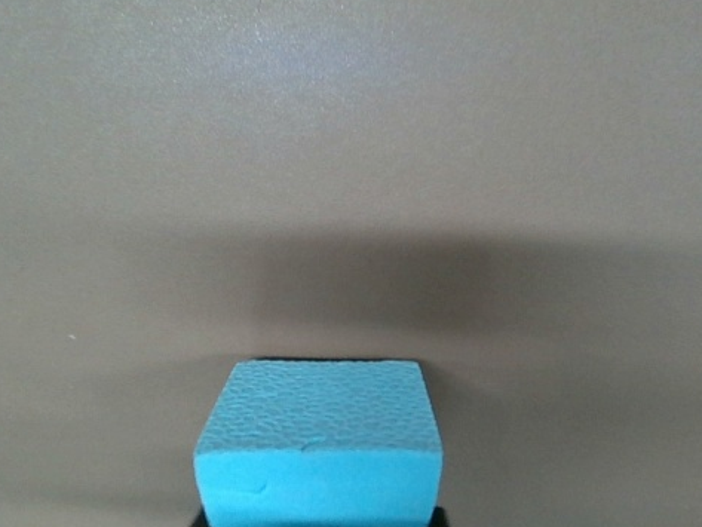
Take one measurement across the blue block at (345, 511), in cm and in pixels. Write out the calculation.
Actual size: about 5.4 cm
Endpoints: (207, 511), (431, 511)
Size in the image = 431 - 207 = 224 px
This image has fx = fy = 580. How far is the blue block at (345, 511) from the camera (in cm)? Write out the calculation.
Distance = focal length * actual size / size in the image = 580 * 5.4 / 224 = 14.0 cm
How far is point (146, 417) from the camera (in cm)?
21.2
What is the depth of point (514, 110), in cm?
17.8
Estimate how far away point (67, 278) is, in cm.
19.6
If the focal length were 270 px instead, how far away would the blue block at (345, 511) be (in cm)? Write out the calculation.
Distance = focal length * actual size / size in the image = 270 * 5.4 / 224 = 6.5 cm
